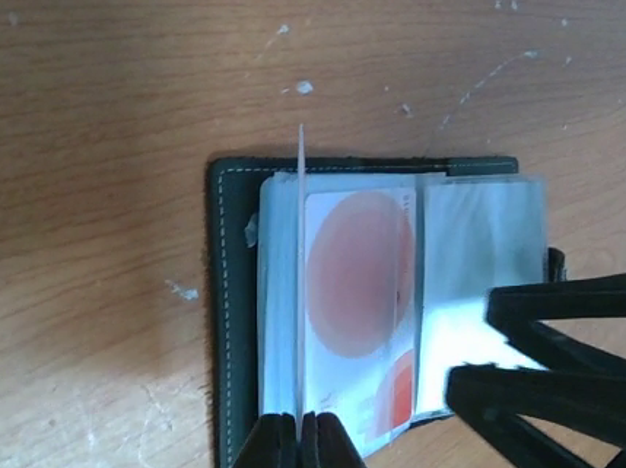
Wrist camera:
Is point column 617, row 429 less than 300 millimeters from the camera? Yes.
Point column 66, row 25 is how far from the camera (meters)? 0.130
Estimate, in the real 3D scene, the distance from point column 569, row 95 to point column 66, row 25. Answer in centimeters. 24.5
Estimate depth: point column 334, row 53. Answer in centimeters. 18.5
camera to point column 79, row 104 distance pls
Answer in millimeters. 133
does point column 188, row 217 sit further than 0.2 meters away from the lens No.
